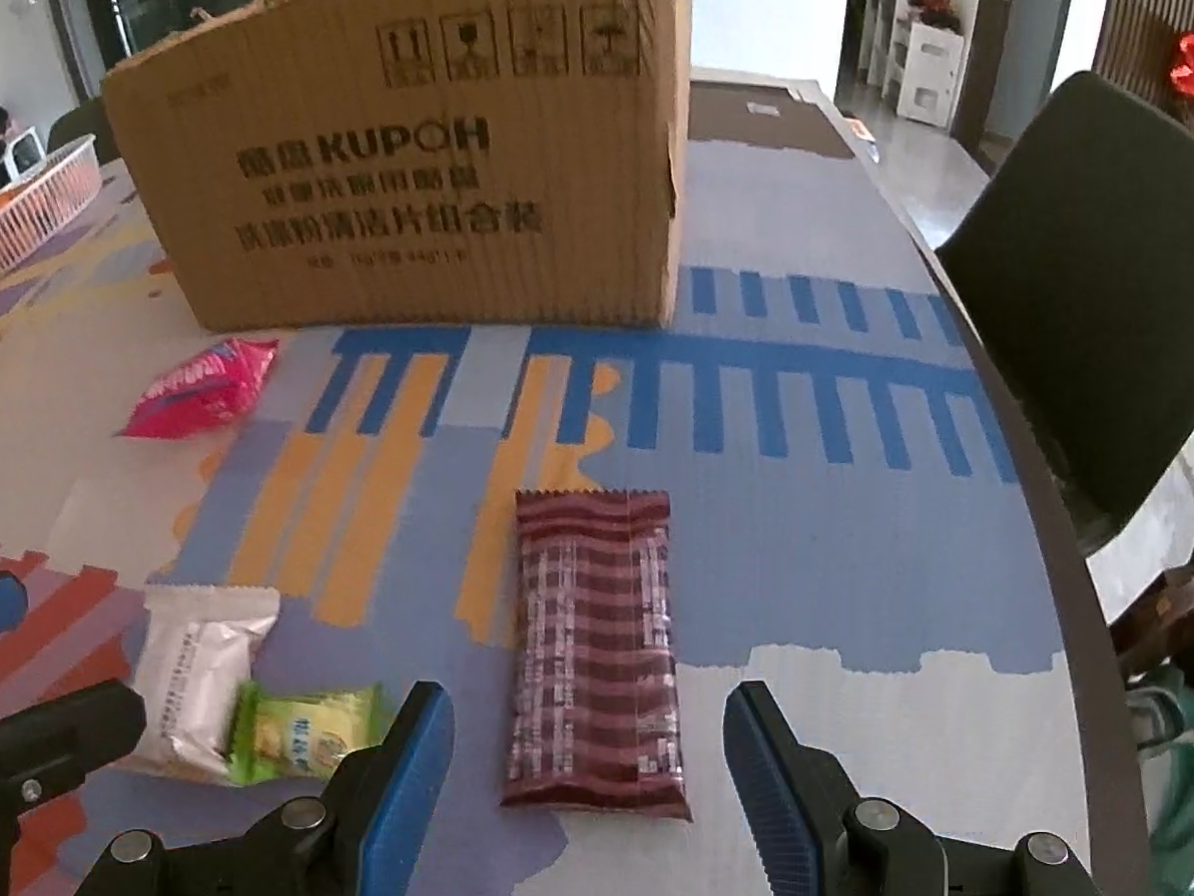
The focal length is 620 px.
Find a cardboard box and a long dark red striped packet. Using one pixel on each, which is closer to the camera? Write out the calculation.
Cardboard box: pixel (420, 158), depth ≈ 17.9 cm
Long dark red striped packet: pixel (596, 650), depth ≈ 15.7 cm
Compare the depths: 15.7 < 17.9
Closer to the camera: long dark red striped packet
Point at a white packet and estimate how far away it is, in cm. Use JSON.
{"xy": [194, 669], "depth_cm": 13.9}
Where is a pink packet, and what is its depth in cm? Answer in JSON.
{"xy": [205, 390], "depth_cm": 18.6}
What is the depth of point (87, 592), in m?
0.180
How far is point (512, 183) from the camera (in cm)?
18.7
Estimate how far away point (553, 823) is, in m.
0.140
